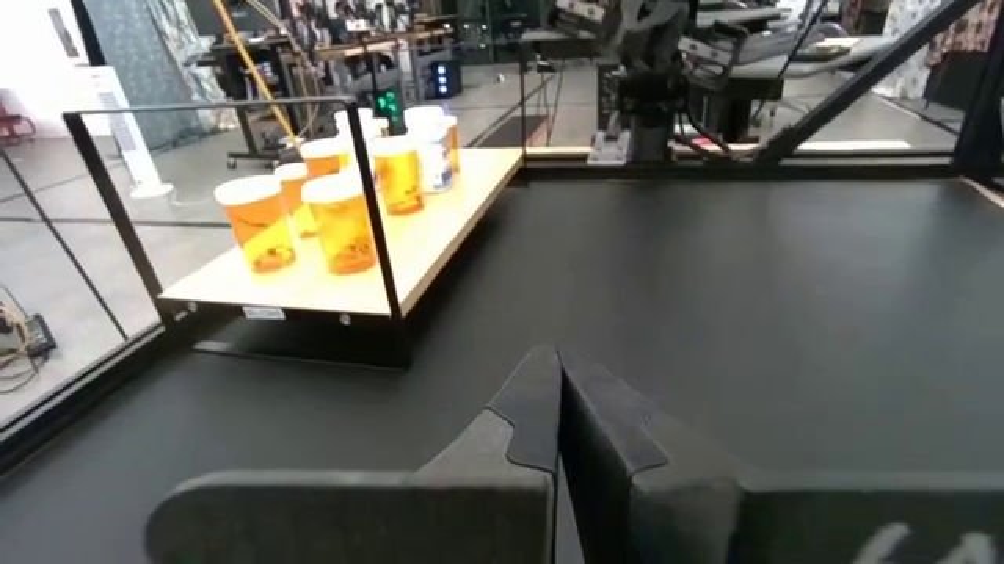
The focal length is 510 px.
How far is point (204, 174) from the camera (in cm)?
421.0
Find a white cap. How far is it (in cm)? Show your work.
Pixel: (248, 188)
Edge pixels: (216, 196), (280, 183)
Span in pixels = sqrt((280 - 216)**2 + (196 - 183)**2) = 65 px
Actual span ~ 4.7 cm
Depth = focal length * actual span / span in pixels = 510 * 4.7 / 65 = 36.9 cm
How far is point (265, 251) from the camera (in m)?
0.402
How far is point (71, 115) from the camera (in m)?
0.314
